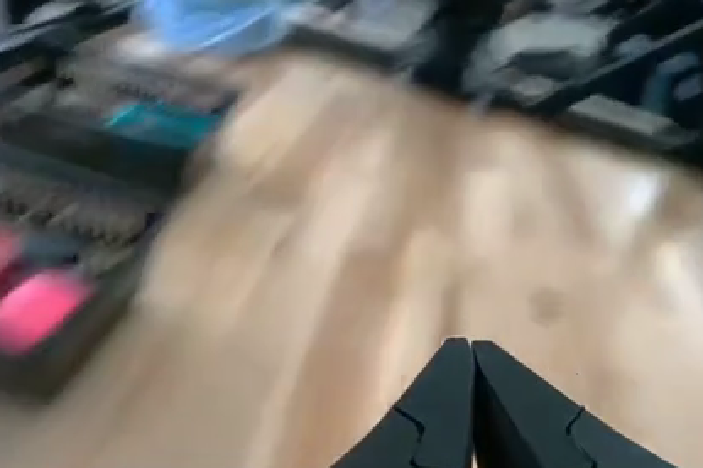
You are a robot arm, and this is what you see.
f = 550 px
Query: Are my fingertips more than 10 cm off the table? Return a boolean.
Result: True
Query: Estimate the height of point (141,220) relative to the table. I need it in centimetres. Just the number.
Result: 4.0
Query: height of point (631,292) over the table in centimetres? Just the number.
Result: 0.0
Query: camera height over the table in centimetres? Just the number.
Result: 23.3
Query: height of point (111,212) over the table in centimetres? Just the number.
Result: 4.0
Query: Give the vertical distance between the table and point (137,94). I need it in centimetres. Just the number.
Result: 2.6
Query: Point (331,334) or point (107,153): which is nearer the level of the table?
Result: point (331,334)
